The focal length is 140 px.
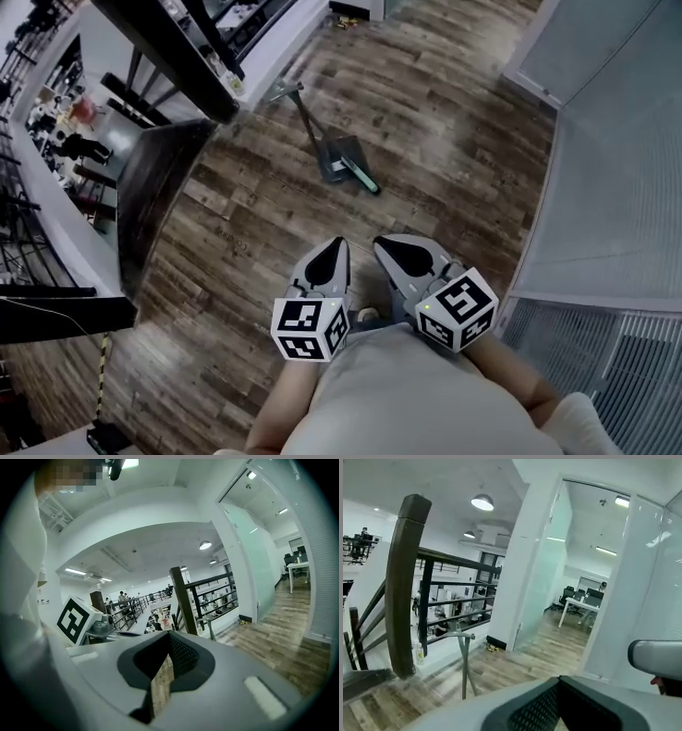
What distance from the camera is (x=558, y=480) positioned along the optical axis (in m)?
1.47

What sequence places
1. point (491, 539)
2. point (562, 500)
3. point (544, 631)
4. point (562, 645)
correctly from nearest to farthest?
point (562, 500)
point (562, 645)
point (544, 631)
point (491, 539)

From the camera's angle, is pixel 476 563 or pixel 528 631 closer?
pixel 476 563

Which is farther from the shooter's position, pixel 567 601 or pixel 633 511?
pixel 567 601

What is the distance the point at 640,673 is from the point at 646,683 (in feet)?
0.44

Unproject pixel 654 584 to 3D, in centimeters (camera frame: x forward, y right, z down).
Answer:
(97.1, 143.4, -15.7)

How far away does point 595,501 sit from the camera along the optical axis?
2.71 m

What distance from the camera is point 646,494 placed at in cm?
97.7

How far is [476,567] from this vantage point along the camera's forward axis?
1531 millimetres

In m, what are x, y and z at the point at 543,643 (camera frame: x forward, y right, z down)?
(2.182, 0.495, 0.807)

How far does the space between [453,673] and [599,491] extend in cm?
398.9

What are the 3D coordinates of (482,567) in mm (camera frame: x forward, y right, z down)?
(1609, -343, -313)

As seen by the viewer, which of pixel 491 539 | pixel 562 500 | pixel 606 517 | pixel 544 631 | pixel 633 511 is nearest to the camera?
pixel 633 511

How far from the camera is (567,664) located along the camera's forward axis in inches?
65.11

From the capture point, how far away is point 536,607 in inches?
83.22

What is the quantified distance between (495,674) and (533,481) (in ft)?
7.56

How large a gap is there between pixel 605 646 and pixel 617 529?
396.4cm

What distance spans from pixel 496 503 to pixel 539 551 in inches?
151.59

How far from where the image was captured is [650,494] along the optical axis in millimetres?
936

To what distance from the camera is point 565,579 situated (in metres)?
5.03

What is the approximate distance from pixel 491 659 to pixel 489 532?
18.333ft

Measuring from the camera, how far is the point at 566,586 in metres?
5.01

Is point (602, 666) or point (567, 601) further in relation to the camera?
point (567, 601)
